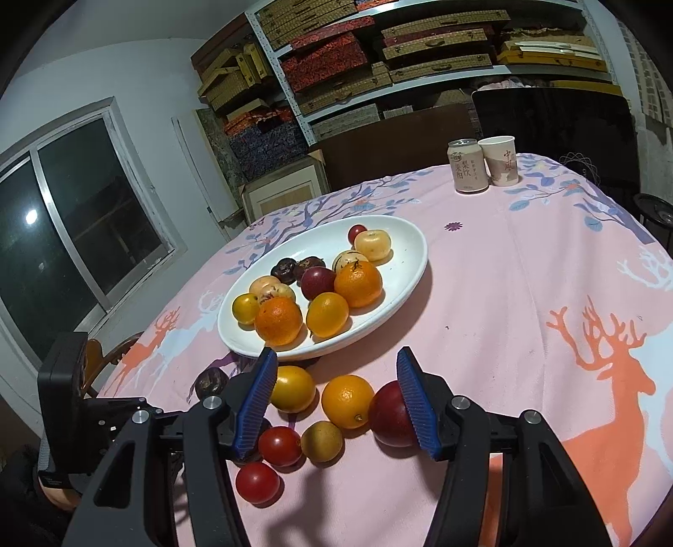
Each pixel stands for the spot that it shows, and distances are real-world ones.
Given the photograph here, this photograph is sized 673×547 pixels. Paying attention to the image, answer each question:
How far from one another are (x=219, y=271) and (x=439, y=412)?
54.5 cm

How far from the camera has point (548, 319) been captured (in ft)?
0.493

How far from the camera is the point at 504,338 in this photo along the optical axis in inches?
6.38

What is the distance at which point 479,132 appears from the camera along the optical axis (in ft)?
3.154

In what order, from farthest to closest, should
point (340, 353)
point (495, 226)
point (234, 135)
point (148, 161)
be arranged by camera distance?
point (234, 135) → point (148, 161) → point (495, 226) → point (340, 353)

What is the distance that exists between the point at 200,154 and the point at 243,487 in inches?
70.93

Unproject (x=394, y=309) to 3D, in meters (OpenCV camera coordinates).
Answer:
(0.043, 0.017, 0.196)

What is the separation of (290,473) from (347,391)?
76 millimetres

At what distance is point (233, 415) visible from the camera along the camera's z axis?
0.229 ft

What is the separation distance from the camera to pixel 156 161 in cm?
111.5

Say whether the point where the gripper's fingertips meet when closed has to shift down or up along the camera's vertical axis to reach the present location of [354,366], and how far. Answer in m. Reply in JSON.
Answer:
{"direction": "down", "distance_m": 0.029}

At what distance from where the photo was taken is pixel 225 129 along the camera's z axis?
4.876ft

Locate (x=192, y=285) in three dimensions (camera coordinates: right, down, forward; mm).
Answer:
(-322, -2, 509)

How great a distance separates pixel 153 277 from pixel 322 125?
127.7cm

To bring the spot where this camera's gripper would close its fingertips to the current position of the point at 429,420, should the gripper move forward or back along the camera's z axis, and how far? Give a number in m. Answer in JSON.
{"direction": "back", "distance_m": 0.058}

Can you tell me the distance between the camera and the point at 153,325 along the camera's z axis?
16.89 inches

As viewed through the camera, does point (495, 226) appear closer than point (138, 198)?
Yes

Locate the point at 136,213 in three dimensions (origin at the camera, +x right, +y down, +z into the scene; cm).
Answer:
(-120.4, -43.8, 115.3)

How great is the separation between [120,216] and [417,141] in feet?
5.567

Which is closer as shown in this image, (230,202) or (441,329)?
(441,329)

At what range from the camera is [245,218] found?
1.735 m

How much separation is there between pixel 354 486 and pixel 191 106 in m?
2.035

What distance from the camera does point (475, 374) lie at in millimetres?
153

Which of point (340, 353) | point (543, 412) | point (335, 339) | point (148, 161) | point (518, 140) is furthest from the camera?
point (148, 161)

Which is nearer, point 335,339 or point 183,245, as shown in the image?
point 335,339

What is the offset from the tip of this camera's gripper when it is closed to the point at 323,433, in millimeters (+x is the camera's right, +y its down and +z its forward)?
(-10, 55, 14)

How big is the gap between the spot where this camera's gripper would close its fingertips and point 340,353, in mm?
97
